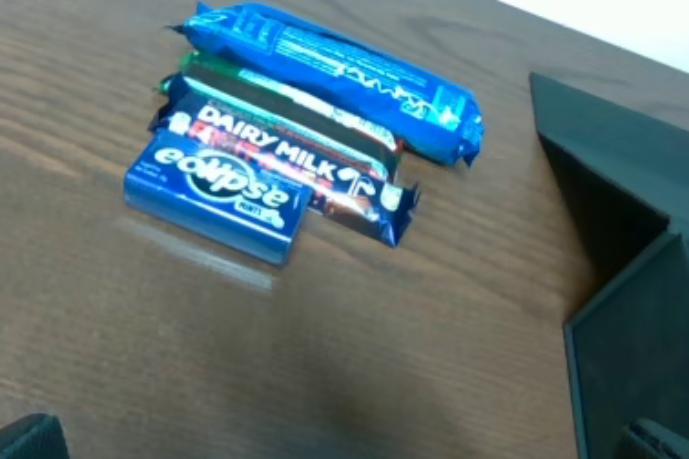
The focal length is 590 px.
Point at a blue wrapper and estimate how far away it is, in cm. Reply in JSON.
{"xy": [270, 40], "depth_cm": 32.3}
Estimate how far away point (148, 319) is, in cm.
23.9
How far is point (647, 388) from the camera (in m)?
0.233
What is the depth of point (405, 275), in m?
0.295
